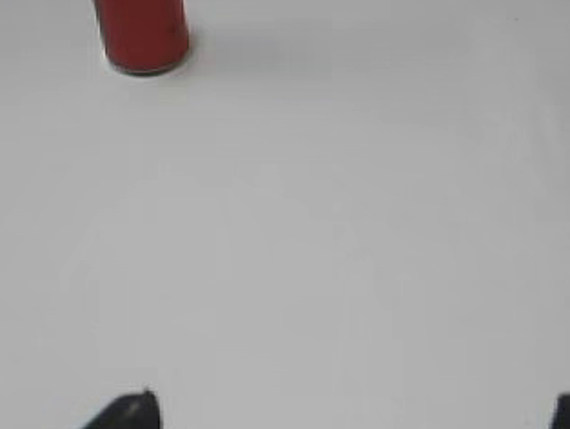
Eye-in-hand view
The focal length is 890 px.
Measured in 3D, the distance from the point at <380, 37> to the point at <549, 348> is 25.6 centimeters.
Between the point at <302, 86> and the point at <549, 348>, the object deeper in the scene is the point at <302, 86>.
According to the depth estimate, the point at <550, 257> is 44.5 centimeters from the camera.
